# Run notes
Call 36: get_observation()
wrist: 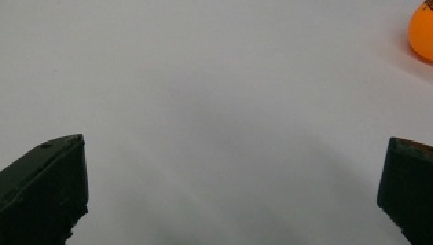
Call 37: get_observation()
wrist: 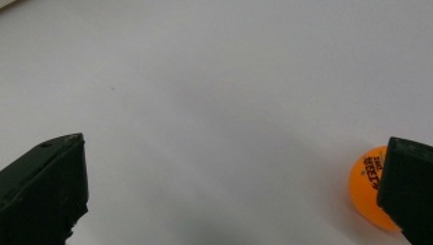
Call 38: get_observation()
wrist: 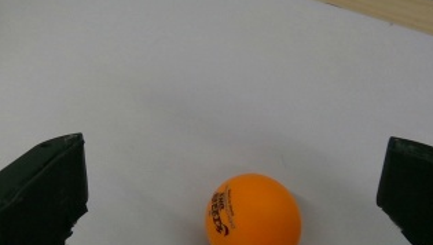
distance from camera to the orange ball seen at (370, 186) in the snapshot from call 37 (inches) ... 5.4
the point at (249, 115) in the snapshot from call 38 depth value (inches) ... 7.3
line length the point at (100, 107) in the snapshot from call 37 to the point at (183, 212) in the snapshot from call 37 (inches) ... 3.4
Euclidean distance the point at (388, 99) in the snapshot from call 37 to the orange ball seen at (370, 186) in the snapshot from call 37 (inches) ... 3.5
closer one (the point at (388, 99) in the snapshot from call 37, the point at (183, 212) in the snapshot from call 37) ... point at (183, 212) in the snapshot from call 37
